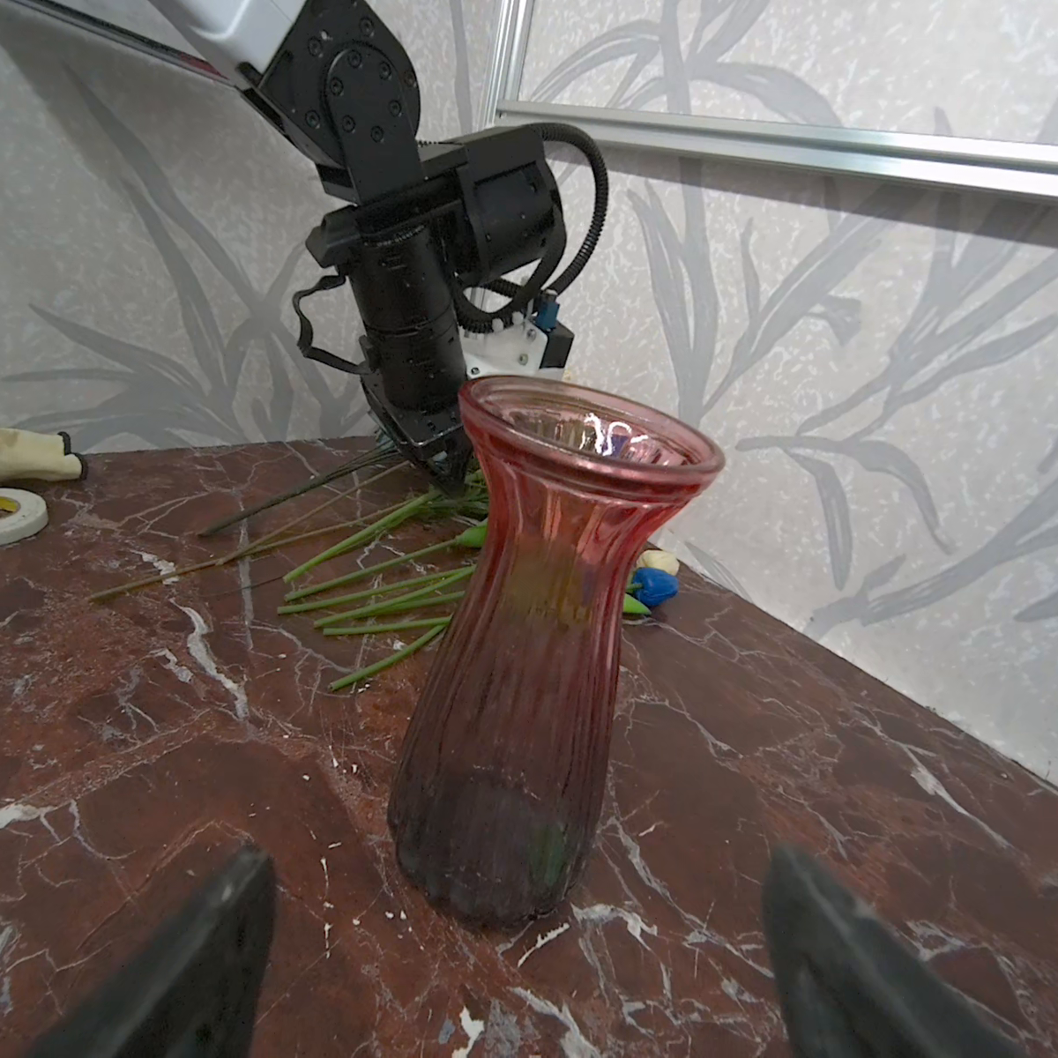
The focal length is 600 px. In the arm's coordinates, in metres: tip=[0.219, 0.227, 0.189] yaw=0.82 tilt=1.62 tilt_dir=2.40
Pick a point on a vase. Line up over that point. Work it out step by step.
Vase: pixel (596, 468)
Spot straight below the gripper: below the picture
Offset right in the picture ~ 0.021 m
Offset up in the picture ~ 0.106 m
Picture right, in the arm's axes = (cos(yaw), sin(yaw)) = (cos(0.82), sin(0.82)) = (0.682, 0.731)
Picture up, in the arm's axes = (-sin(yaw), cos(yaw)) = (-0.731, 0.682)
Move = offset right * picture right + offset up * picture up = 0.021 * (0.682, 0.731) + 0.106 * (-0.731, 0.682) = (-0.063, 0.088) m
Target = tip + move = (0.219, 0.227) + (-0.063, 0.088) = (0.156, 0.315) m
Length of the move = sqrt((-0.063)**2 + 0.088**2) = 0.108 m
Lined up before the move (within 0.02 m)? 0.108 >= 0.02, so no
